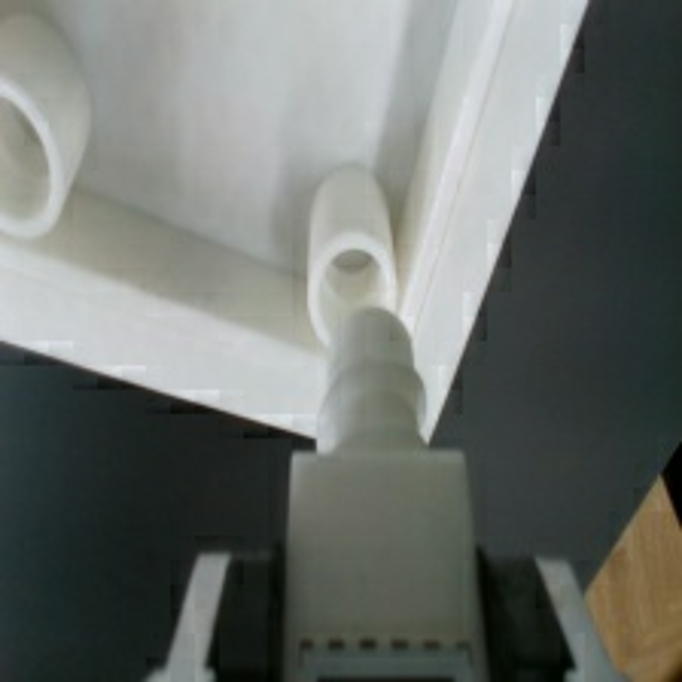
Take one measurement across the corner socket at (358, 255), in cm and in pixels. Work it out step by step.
Actual size: about 3.0 cm
Edges: (309, 255), (394, 255)
Apparent size = 394 - 309 = 85 px
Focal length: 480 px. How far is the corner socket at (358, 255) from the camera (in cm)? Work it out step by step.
Depth = focal length * actual size / apparent size = 480 * 3.0 / 85 = 16.9 cm
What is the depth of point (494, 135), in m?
0.15
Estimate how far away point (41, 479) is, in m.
0.24
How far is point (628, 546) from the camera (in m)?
1.69
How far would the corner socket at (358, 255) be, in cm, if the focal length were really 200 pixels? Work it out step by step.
Depth = focal length * actual size / apparent size = 200 * 3.0 / 85 = 7.1 cm
